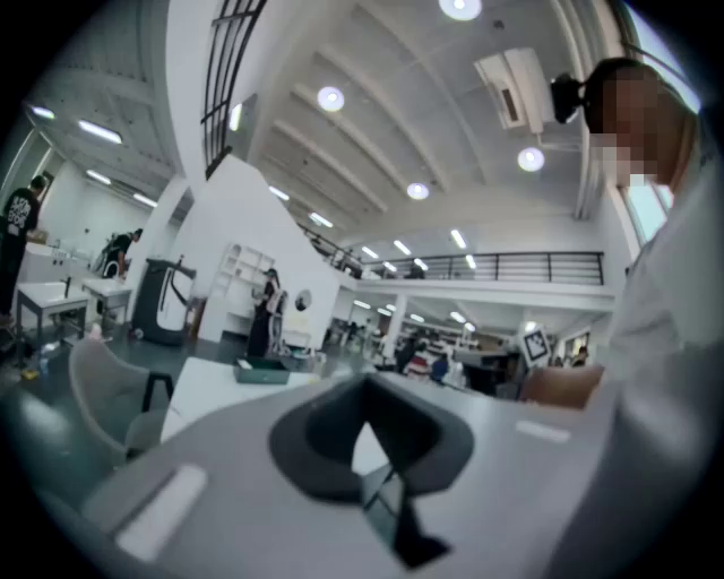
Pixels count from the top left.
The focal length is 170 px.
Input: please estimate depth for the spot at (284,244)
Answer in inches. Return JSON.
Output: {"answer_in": 143.4}
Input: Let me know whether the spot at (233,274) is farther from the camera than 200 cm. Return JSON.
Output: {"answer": true}
